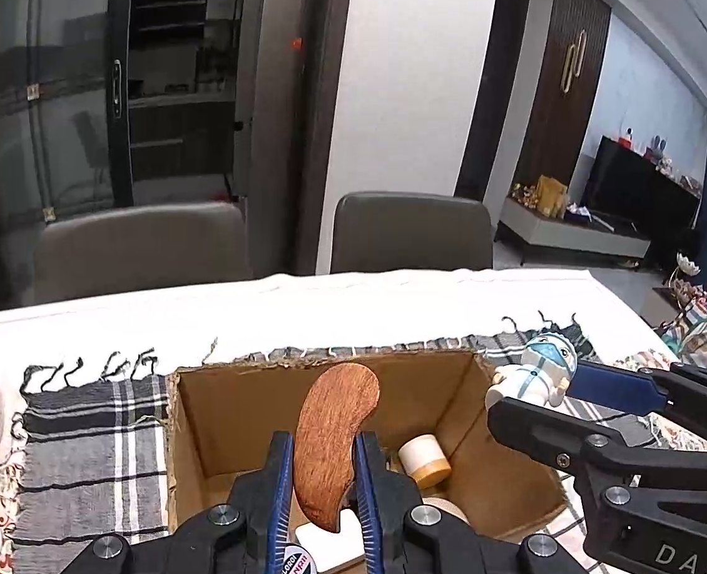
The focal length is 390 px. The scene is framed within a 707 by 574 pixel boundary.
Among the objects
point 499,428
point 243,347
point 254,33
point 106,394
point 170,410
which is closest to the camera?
point 499,428

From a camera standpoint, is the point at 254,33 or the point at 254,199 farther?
the point at 254,199

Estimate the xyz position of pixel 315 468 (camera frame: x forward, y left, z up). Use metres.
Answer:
(0.105, 0.011, -0.054)

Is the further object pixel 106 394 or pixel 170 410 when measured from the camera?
pixel 106 394

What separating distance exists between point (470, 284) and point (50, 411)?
699 millimetres

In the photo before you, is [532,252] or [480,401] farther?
[532,252]

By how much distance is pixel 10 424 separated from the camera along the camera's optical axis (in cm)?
28.9

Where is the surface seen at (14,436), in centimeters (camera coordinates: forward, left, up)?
(27.8, 37.7, -15.0)

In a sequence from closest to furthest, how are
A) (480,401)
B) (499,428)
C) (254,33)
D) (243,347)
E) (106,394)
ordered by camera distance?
(499,428) < (480,401) < (106,394) < (243,347) < (254,33)

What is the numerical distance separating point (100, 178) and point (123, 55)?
1.572ft

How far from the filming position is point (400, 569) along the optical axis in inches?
2.39

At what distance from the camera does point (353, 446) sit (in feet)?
0.36

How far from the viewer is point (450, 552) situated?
6.0 cm

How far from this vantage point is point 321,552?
24.5cm

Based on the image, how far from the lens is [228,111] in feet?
9.19

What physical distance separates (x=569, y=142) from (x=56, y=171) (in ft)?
10.70

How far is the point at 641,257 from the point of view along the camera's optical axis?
125.50 inches

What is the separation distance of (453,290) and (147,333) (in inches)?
19.81

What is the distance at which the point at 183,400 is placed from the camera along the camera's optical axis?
0.771 ft

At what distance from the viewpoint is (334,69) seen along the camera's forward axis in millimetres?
1188

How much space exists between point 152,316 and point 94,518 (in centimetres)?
30.6

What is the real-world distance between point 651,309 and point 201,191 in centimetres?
328.9

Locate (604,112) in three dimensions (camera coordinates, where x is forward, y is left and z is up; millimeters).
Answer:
(2504, -2118, 1561)
